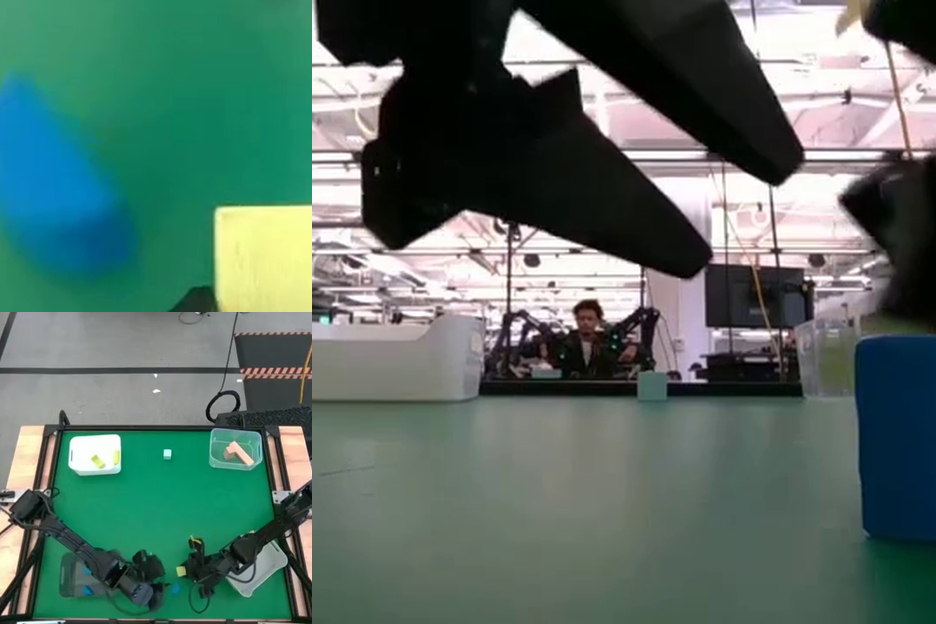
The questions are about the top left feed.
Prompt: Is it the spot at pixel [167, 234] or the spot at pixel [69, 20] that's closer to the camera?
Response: spot at pixel [167, 234]

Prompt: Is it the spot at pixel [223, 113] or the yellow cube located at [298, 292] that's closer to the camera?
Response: yellow cube located at [298, 292]

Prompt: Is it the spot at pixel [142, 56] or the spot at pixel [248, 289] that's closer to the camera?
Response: spot at pixel [248, 289]

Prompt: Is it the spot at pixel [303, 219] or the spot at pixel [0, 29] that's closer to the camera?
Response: spot at pixel [303, 219]

